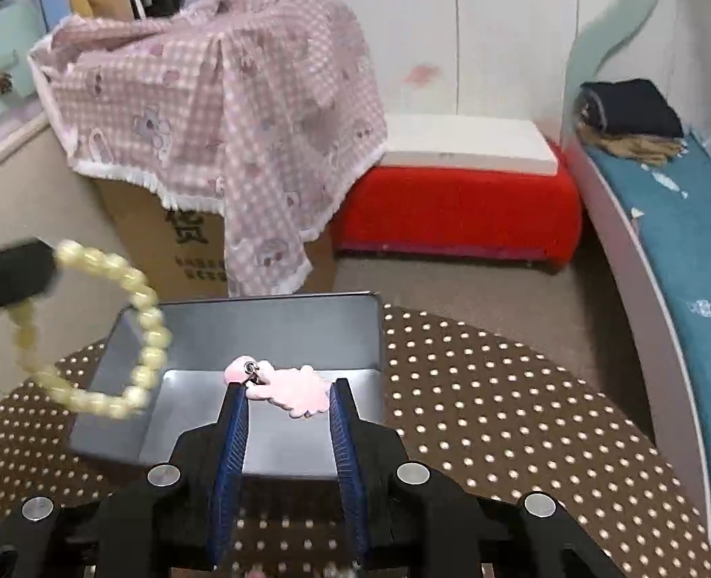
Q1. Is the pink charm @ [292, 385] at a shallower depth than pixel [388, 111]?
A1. Yes.

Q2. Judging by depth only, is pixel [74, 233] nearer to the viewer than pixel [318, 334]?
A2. No.

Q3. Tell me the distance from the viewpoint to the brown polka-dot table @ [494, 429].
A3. Around 0.216 m.

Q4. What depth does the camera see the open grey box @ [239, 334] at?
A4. Around 0.223 m.

